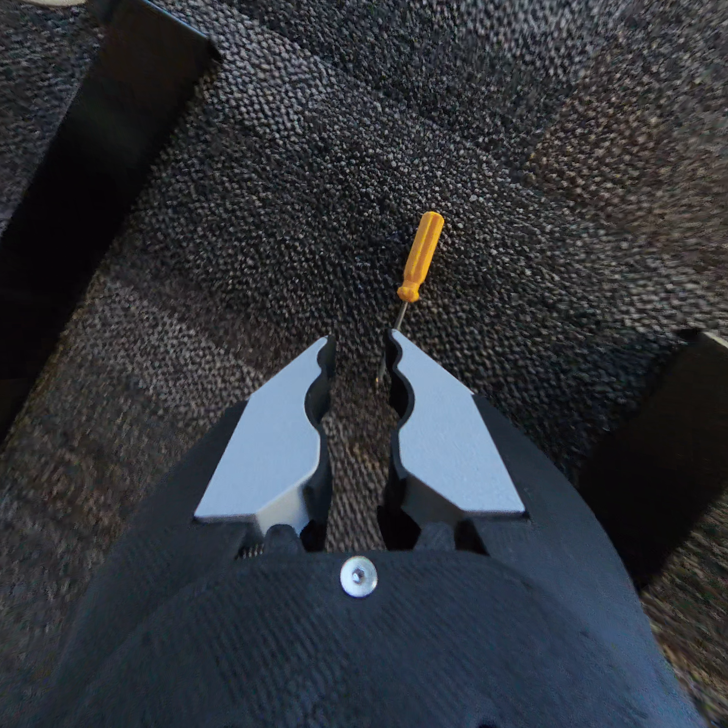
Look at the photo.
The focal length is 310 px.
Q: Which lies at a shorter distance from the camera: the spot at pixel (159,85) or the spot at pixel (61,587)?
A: the spot at pixel (159,85)
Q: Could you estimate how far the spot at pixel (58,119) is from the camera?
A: 0.239 m
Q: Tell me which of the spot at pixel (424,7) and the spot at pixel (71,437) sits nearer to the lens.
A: the spot at pixel (424,7)
